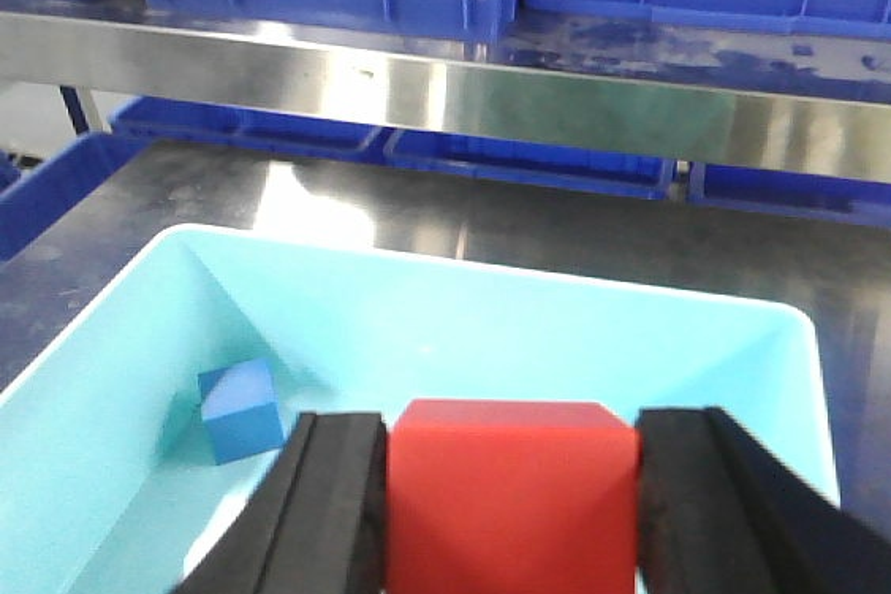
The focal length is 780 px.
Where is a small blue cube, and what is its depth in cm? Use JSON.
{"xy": [241, 414], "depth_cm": 38.8}
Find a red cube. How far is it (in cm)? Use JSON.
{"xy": [511, 496], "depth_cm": 10.4}
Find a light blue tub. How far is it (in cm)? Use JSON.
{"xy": [117, 498], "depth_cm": 37.4}
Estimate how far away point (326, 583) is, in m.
0.076
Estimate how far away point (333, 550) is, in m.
0.080
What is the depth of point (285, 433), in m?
0.419
